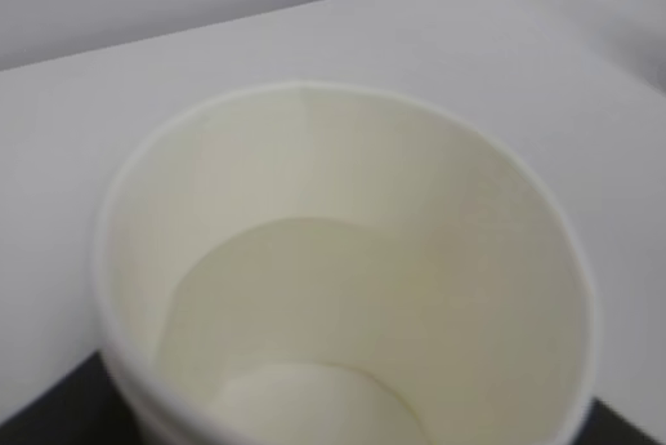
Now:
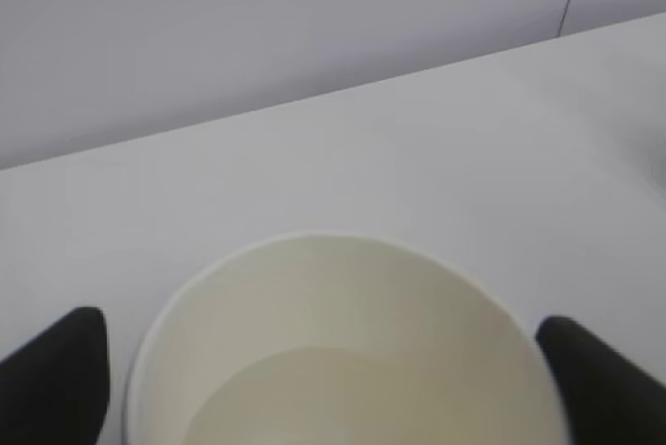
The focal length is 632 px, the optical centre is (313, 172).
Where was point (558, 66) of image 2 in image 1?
out of view
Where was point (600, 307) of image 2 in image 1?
[598, 206]
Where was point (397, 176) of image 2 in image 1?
[380, 84]
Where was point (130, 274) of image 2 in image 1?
[93, 183]
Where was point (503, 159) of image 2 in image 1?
[492, 66]
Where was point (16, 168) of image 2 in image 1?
out of view
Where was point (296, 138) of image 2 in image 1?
[272, 49]
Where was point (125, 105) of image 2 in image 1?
[83, 13]
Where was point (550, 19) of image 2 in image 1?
out of view
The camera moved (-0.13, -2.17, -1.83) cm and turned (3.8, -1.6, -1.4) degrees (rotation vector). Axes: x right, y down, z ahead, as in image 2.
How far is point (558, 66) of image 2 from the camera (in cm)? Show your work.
Same point in image 1: out of view, so can't triangulate
Depth by eye ≈ 41.5 cm
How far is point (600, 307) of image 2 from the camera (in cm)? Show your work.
Same point in image 1: (598, 206)
Lens distortion: small
Without the rotation = (598, 206) rotated by (-3.8, 1.6, 1.4) degrees = (620, 256)
Parallax in y = 256 - 307 = -51 px
Pixels from centre = 256 - 172 = 84 px
Depth = (focal length · move down - pixels from centre · move ahead) / parallax = (632 · (-2.17) - 84 · (-1.83)) / (-51) = (-1371.44 - (-153.72)) / (-51) = -1217.72 / (-51) = 23.9 cm
